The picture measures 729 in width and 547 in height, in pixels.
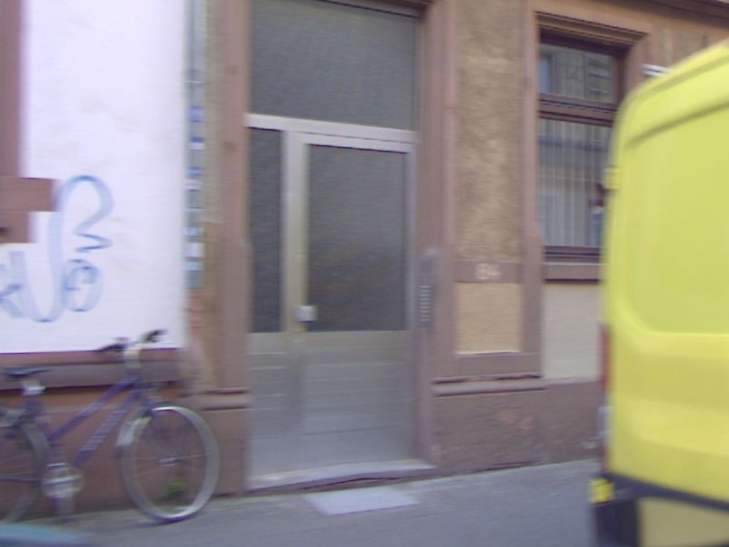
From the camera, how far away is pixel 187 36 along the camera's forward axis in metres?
5.86

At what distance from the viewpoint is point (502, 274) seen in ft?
22.7

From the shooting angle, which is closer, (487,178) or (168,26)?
(168,26)

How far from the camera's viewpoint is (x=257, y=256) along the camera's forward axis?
250 inches

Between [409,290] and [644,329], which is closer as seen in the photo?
[644,329]

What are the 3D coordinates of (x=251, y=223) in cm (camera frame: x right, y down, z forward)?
(-77, -33, 632)

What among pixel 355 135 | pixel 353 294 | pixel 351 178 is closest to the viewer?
pixel 355 135

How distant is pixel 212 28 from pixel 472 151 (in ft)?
6.83

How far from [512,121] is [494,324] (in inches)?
60.8

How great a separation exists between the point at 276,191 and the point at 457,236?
4.60ft

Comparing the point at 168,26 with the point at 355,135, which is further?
the point at 355,135

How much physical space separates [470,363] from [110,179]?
9.39 ft

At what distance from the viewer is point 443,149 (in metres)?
6.68

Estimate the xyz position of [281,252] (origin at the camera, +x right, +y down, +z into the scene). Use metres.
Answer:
(-0.57, -0.15, 6.40)

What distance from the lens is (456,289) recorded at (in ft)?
22.1

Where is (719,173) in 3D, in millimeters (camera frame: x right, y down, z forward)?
(1294, -350, 3104)

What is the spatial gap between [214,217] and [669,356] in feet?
11.4

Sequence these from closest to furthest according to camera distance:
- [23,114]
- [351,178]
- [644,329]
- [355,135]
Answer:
[644,329]
[23,114]
[355,135]
[351,178]

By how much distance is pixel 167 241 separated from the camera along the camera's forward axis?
19.4 ft

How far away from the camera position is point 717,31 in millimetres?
3208

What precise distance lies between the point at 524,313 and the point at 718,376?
3.90 m

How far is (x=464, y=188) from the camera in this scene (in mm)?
6784

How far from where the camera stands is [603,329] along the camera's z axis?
3698 mm
